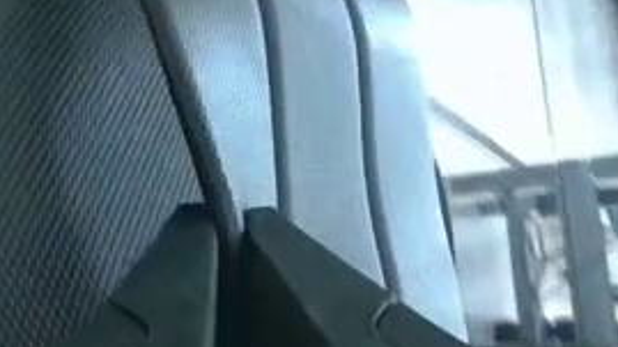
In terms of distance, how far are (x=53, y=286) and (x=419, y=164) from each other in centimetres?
7.5

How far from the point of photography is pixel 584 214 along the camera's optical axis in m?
2.777

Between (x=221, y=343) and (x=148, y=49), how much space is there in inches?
2.00

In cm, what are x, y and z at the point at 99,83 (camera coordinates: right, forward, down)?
(-3.3, 11.6, -1.4)

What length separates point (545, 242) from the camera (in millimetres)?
3020

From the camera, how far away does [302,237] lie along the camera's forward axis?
0.309ft

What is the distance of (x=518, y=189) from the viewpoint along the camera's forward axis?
9.771 ft

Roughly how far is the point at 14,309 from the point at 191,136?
35 mm

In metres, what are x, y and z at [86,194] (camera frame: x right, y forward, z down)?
(-0.034, 0.111, 0.003)

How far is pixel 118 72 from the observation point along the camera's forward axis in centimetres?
11.8

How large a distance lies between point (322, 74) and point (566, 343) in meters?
2.902

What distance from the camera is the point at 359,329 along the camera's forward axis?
71 millimetres

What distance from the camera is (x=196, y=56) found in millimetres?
111

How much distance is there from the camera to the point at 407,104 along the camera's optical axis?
0.496 feet

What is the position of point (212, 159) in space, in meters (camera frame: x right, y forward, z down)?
(-0.014, 0.108, -0.002)

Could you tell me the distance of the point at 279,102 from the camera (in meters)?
0.124

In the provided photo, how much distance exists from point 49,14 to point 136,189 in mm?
31
